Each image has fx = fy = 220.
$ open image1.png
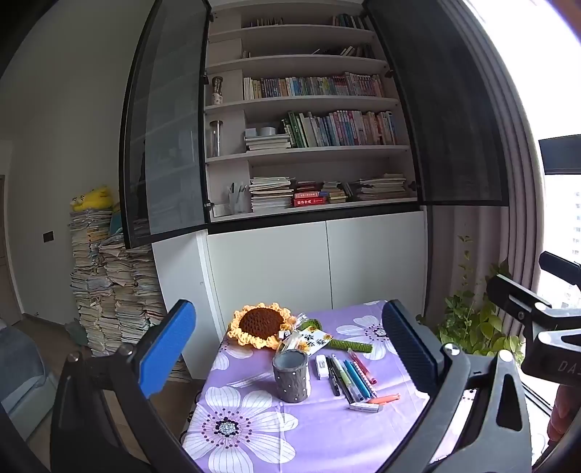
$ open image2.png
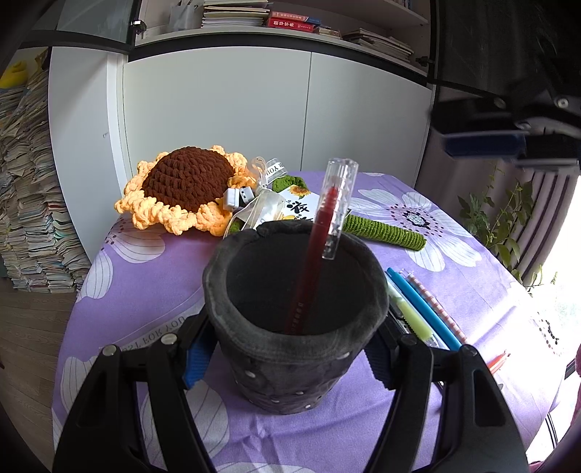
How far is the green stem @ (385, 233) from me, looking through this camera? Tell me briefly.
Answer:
The green stem @ (385, 233) sits about 257 millimeters away.
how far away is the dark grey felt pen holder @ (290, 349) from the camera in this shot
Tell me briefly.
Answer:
Roughly 58 millimeters.
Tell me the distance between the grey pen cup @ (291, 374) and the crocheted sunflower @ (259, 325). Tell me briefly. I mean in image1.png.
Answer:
About 251 millimeters.
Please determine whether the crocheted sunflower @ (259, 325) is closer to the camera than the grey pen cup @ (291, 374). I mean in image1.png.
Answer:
No.
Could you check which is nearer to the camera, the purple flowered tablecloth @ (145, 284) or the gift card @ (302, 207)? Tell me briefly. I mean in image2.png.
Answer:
The purple flowered tablecloth, it seems.
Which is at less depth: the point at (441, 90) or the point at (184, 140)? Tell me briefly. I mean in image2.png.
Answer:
The closer one is the point at (184, 140).
